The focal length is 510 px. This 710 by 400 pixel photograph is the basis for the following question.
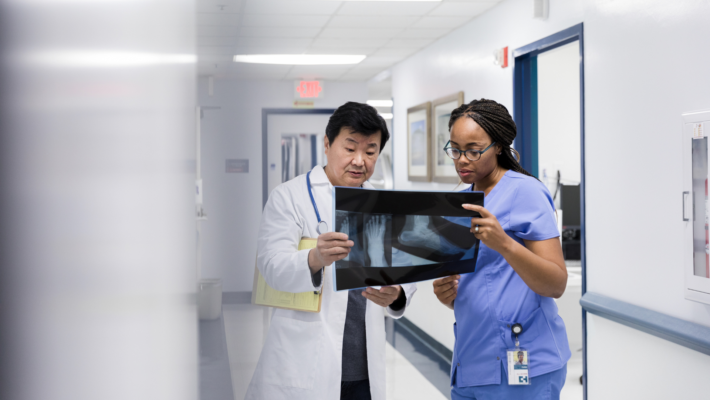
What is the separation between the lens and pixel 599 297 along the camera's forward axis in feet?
8.00

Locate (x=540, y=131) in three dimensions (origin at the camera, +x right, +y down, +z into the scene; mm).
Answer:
(1476, -547, 4078)

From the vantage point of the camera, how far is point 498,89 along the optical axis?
346 centimetres

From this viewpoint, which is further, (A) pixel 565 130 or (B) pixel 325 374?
(A) pixel 565 130

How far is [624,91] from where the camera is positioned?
2.26m

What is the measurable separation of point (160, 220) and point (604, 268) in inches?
99.4

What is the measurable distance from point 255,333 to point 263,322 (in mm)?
95

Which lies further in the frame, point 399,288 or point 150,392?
point 399,288

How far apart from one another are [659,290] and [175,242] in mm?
2229

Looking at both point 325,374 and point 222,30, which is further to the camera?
point 325,374

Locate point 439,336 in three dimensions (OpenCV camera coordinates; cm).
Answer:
(72, 115, 431)

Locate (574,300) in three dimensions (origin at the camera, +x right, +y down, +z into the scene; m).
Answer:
(1.53, 0.69, 3.55)

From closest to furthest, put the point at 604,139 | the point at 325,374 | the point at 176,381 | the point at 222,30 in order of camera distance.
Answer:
the point at 176,381, the point at 222,30, the point at 325,374, the point at 604,139

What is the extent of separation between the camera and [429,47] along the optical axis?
468 cm

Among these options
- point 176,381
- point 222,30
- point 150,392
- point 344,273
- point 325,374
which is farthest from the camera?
point 325,374

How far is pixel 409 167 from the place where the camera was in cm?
520

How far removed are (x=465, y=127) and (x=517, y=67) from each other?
230 centimetres

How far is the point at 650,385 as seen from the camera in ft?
6.98

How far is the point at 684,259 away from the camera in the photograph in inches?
73.0

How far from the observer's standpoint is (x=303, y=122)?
21.7 feet

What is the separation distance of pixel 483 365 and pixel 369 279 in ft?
1.55

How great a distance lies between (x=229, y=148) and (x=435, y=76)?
4334mm

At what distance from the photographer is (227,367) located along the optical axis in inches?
17.8
